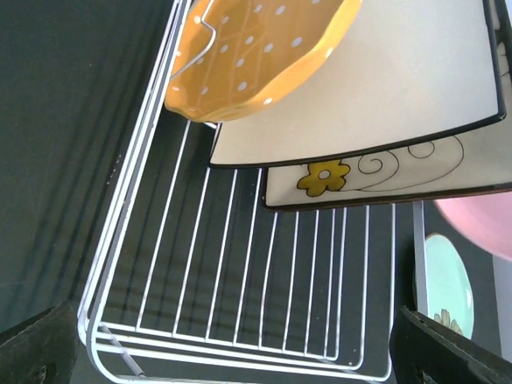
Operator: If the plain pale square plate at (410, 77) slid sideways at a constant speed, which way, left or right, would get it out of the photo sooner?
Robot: right
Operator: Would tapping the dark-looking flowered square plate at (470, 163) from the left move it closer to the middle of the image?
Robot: no
